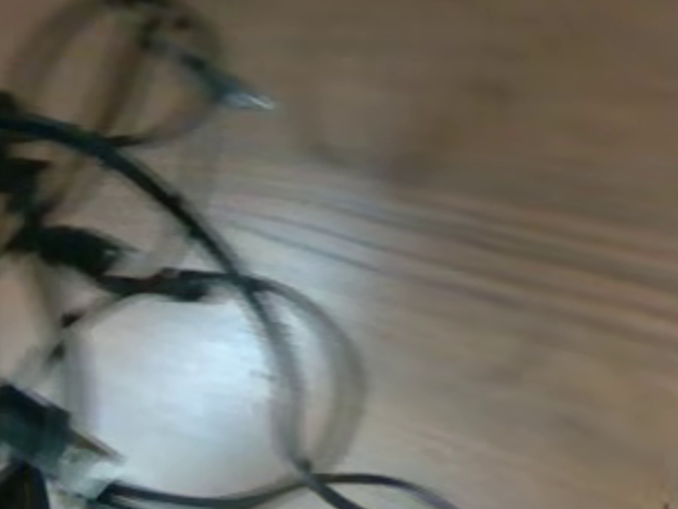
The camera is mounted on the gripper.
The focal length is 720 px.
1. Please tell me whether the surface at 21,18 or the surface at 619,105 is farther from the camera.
Comparing the surface at 21,18 with the surface at 619,105, the object at greater depth is the surface at 21,18.
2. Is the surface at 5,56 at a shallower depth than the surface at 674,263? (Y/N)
N
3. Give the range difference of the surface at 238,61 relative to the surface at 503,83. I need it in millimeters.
The surface at 238,61 is farther from the camera than the surface at 503,83 by 67 millimetres.
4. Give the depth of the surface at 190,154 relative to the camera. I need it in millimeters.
The surface at 190,154 is at a depth of 340 millimetres.
